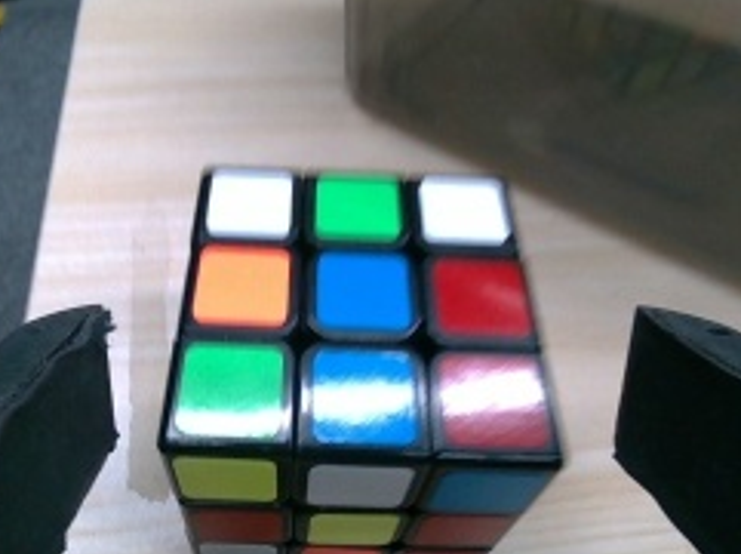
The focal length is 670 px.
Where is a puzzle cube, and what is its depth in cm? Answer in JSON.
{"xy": [358, 441], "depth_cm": 9.1}
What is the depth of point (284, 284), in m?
0.107
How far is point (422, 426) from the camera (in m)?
0.093
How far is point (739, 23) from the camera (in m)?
0.135
